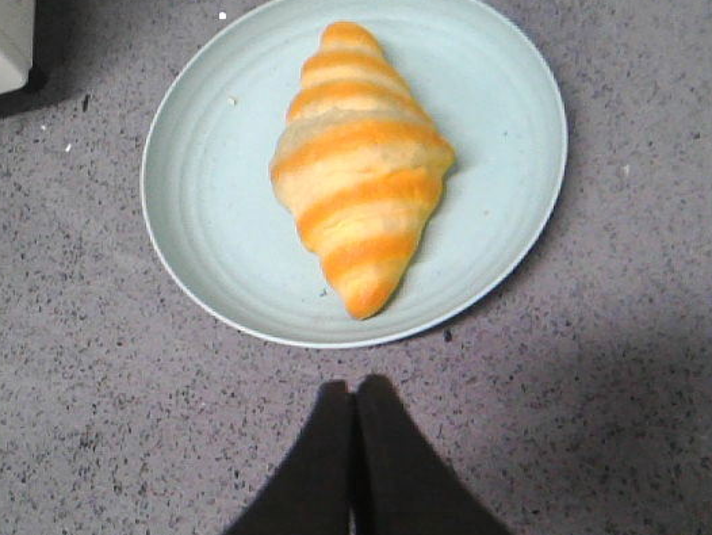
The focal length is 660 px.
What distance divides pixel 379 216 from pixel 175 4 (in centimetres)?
22.0

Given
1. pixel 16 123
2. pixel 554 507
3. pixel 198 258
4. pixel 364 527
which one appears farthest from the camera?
pixel 16 123

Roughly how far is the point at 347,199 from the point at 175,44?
18.2 centimetres

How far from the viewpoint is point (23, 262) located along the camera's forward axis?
1.143 ft

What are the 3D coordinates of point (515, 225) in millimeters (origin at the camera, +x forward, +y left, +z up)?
(296, -71, 19)

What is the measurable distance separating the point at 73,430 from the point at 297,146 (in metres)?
0.164

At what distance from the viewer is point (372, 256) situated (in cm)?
27.9

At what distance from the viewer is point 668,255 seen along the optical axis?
287 mm

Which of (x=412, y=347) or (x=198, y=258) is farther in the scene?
(x=198, y=258)

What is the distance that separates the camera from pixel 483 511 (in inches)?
2.97

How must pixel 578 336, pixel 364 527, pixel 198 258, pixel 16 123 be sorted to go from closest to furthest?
pixel 364 527 → pixel 578 336 → pixel 198 258 → pixel 16 123

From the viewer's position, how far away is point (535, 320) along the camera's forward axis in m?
0.287

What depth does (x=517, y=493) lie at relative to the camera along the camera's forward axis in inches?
10.32

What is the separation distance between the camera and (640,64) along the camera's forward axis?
32.6 centimetres

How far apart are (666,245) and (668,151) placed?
48 millimetres

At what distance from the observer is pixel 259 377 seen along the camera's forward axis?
30.0 centimetres

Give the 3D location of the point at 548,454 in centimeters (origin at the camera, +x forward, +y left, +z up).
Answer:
(26.5, -7.6, -7.4)

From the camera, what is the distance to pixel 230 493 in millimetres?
282

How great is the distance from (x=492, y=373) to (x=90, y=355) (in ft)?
0.618

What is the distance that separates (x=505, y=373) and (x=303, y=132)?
0.446 feet

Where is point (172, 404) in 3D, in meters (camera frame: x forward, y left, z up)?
(0.303, 0.083, -0.062)

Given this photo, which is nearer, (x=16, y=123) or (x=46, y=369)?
(x=46, y=369)

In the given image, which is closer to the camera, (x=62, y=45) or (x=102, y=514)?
(x=102, y=514)
